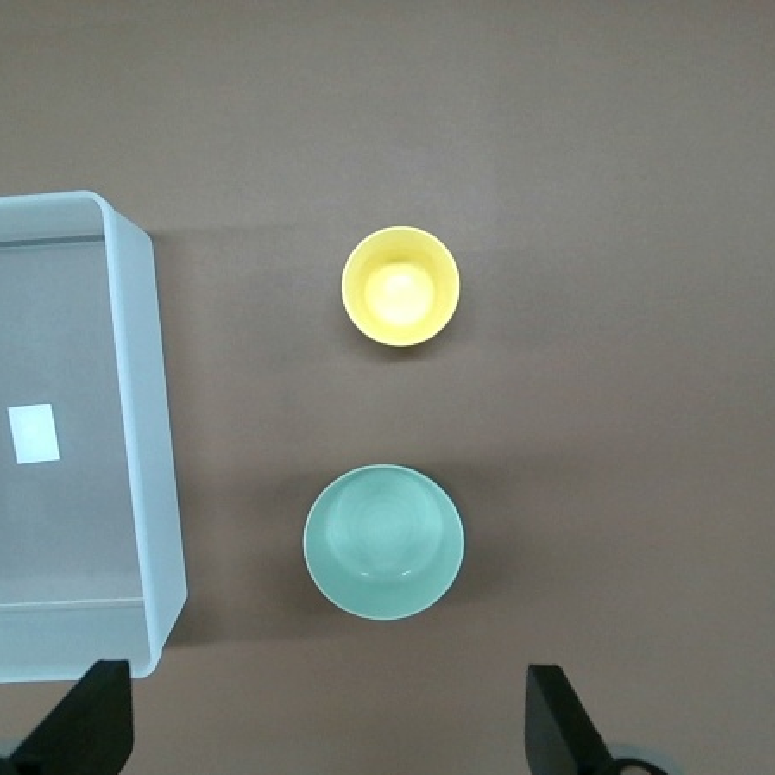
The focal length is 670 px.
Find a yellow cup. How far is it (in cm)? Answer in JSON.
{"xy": [401, 283], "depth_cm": 50.7}
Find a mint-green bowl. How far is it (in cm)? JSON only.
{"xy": [382, 530], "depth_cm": 54.5}
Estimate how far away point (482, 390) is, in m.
0.53
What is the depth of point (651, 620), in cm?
55.1
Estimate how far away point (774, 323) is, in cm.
51.4
